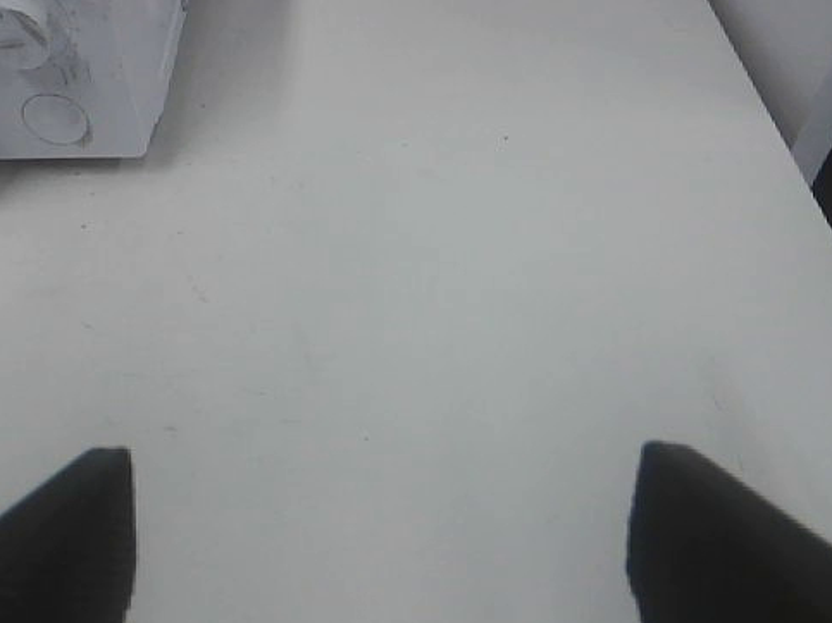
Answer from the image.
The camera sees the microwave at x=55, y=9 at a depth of 0.44m.
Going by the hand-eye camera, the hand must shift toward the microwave up.
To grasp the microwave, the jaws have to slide left.
